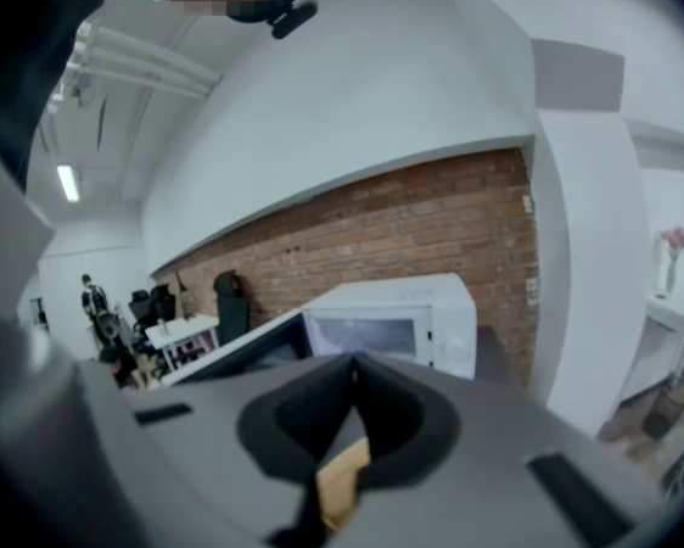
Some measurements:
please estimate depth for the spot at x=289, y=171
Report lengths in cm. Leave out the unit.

72.0

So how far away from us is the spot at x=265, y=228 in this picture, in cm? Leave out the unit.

103.8

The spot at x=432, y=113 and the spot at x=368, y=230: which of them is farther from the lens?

spot at x=368, y=230

